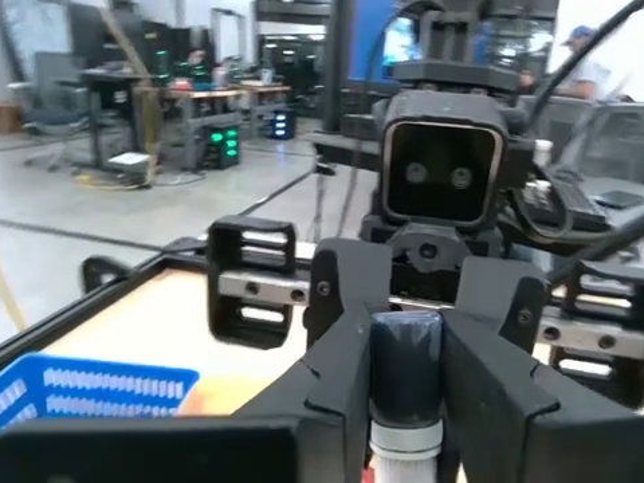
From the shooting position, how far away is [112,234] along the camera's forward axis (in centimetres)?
307.2

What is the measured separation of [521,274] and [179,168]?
4.846 metres

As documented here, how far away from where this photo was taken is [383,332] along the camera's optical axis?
0.098 m

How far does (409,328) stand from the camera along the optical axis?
0.097 meters

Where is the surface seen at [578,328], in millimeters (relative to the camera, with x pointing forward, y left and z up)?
(155, -97, -33)

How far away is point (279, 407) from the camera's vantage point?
0.200 ft

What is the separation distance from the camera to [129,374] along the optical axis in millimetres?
372

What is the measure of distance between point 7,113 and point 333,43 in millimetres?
5653

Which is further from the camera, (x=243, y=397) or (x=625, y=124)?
(x=625, y=124)

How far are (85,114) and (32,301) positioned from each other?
267.7 centimetres

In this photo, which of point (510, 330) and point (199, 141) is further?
point (199, 141)

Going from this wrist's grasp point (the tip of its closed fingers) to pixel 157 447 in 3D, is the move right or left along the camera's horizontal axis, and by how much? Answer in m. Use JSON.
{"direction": "left", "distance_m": 0.034}

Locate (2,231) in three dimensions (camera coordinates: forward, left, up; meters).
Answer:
(3.042, 2.097, 0.065)

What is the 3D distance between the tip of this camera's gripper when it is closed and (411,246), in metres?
0.065

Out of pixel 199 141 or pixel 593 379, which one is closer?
pixel 593 379

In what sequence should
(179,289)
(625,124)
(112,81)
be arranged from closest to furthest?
1. (179,289)
2. (625,124)
3. (112,81)

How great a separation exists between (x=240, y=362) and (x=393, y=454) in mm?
398

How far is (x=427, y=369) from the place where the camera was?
9.7 centimetres

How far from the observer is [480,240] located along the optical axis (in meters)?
0.174

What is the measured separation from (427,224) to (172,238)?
120.61 inches

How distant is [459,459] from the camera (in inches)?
3.93

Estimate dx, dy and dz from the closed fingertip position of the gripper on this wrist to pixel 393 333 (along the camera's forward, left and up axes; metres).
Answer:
(-0.011, 0.004, -0.001)

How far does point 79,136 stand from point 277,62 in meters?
2.269

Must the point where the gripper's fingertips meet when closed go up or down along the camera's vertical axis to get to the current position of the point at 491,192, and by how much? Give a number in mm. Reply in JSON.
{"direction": "up", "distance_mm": 40}

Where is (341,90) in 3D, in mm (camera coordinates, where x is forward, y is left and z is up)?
(988, -46, 342)

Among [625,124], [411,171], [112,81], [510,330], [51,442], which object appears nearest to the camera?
[51,442]

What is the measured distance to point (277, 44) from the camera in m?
5.113
